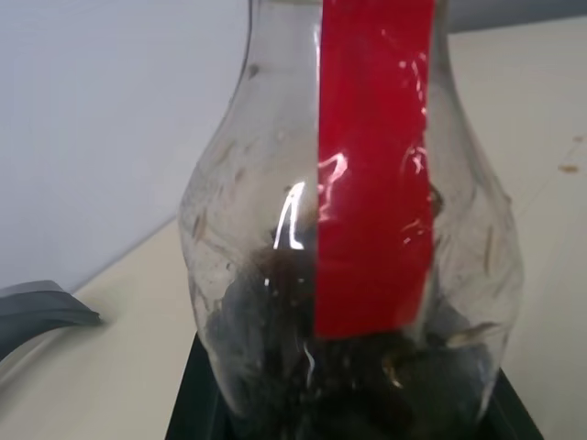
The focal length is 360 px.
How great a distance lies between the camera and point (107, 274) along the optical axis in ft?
1.502

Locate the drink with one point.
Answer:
[354, 385]

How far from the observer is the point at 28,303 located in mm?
348

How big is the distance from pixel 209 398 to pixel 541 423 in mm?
211

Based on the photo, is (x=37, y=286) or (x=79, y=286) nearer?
(x=37, y=286)

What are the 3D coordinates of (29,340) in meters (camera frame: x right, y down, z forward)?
(-0.297, 0.135, 0.406)

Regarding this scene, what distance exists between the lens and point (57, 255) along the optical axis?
45.2 centimetres

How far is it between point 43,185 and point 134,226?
12.0 centimetres

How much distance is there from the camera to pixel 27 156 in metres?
0.405

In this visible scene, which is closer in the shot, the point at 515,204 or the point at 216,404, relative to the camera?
the point at 216,404

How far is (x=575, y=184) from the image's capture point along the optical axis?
304 mm

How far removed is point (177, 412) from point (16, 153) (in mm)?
454

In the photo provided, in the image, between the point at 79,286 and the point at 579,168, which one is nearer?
the point at 579,168

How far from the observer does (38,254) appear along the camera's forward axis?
1.436ft

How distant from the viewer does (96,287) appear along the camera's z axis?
44.4 cm

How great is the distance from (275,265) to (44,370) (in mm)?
381

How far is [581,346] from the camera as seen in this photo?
21.2 cm

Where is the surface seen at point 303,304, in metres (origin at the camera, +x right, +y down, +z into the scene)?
(0.002, 0.018, 0.080)
